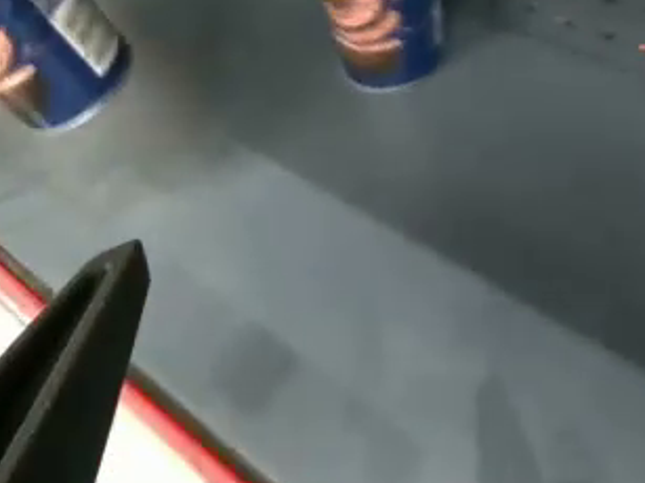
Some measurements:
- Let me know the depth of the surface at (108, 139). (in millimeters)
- 455 millimeters
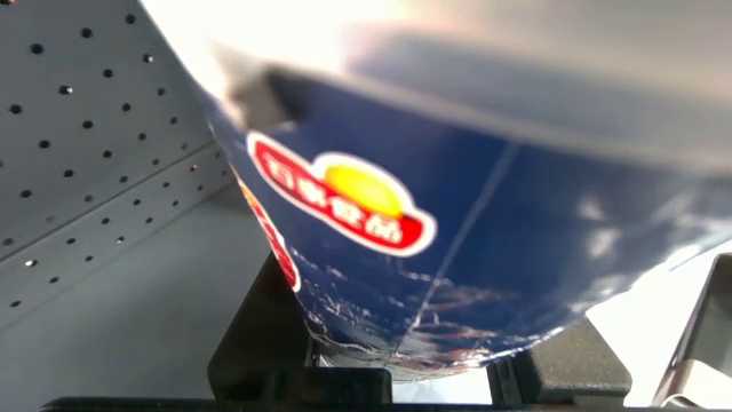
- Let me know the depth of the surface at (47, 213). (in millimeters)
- 225 millimeters
